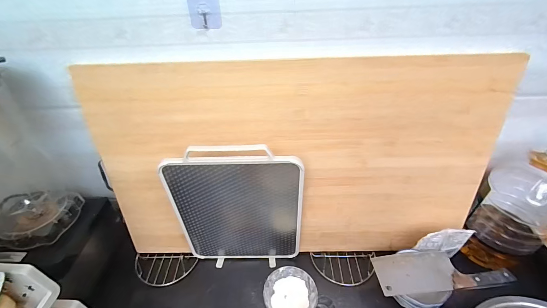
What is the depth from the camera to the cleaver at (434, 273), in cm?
57.7
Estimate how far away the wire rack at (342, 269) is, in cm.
66.9
